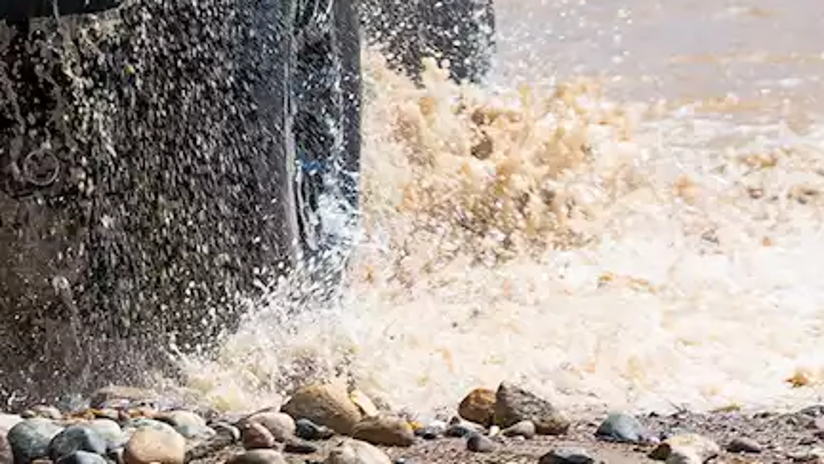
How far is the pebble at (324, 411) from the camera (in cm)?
943.7
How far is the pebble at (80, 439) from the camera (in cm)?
892.2
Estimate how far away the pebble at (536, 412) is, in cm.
946.5
